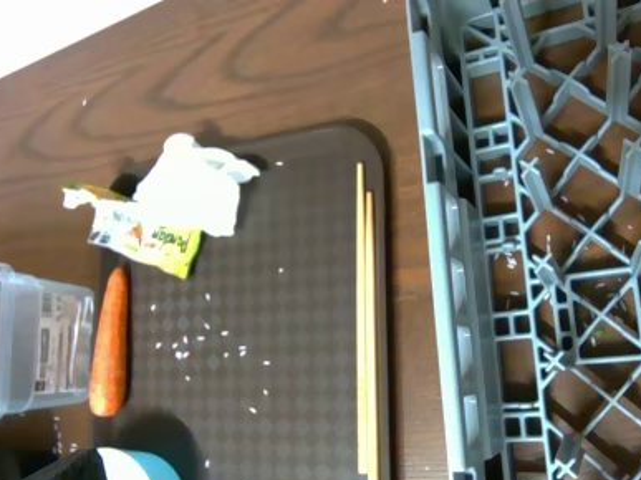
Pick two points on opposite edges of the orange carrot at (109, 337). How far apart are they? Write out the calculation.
Physical size ≈ 13.2 cm
Endpoints: (107, 416), (111, 274)
Size in pixels = √((111 − 107)² + (416 − 274)²) = 142 px
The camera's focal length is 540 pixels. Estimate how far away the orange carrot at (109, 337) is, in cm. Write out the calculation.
Distance from the camera = focal length × physical size / size in pixels = 540 × 13.2 / 142 = 50.2 cm
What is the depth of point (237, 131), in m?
0.49
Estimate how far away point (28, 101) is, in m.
0.61
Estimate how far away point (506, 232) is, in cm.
37.0
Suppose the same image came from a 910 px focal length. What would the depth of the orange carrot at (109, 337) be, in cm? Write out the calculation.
Distance from the camera = focal length × physical size / size in pixels = 910 × 13.2 / 142 = 84.6 cm
